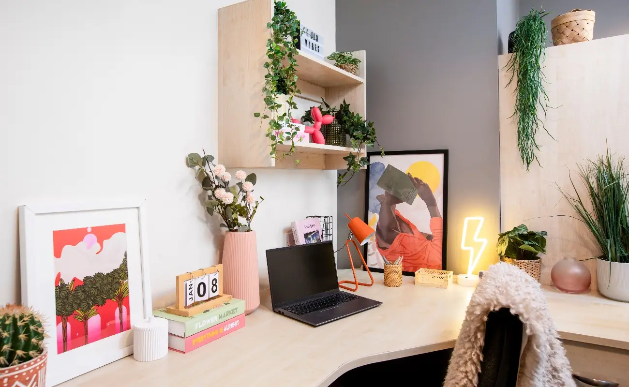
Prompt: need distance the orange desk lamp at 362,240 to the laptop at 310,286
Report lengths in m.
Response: ~0.33 m

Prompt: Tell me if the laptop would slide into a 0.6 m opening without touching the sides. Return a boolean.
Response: true

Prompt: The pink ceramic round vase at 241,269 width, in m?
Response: Around 0.12 m, I'd say.

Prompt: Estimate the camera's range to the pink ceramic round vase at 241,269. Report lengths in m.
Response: I'd say 1.83 m.

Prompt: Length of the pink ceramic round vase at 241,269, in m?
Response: I'd guess 0.29 m.

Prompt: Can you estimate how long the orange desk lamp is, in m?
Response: It's 0.31 m long.

